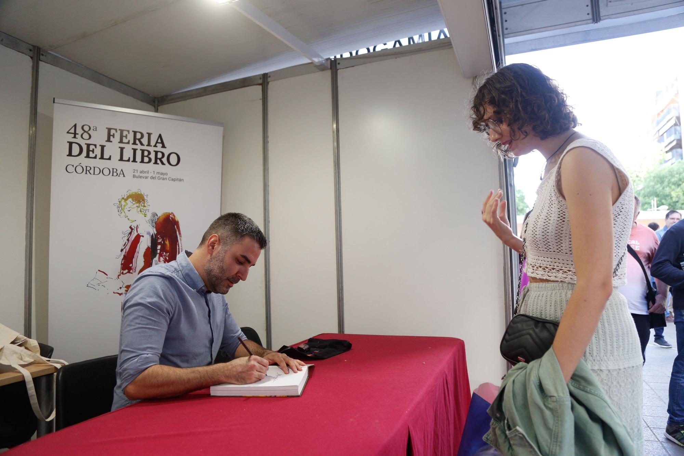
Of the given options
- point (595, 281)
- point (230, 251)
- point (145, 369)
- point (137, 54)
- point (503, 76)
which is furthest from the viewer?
point (137, 54)

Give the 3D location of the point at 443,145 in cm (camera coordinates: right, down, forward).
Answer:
(80, -65, 339)

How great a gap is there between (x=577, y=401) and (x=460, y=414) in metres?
1.22

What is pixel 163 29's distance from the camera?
330cm

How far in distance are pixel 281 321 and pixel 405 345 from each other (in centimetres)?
181

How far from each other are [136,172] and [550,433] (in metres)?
3.64

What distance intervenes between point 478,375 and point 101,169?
134 inches

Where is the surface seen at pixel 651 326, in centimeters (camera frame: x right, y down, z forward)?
(214, 68, 298)

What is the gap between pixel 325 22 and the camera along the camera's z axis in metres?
3.35

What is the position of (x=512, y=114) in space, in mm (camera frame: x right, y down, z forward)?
(467, -311, 1175)

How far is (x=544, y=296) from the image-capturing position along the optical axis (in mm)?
1115

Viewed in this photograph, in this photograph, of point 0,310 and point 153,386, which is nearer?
point 153,386

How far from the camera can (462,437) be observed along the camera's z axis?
1.68 m

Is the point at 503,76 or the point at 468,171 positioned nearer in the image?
the point at 503,76

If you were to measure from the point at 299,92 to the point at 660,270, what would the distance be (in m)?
3.13

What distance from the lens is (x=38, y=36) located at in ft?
10.8

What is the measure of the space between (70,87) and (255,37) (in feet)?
5.52

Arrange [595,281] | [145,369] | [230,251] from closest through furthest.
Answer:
[595,281] → [145,369] → [230,251]

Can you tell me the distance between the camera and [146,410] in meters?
1.32

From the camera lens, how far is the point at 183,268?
179 cm

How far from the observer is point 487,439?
1.01 meters

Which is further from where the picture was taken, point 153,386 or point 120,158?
point 120,158

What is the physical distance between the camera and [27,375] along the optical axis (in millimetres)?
1971
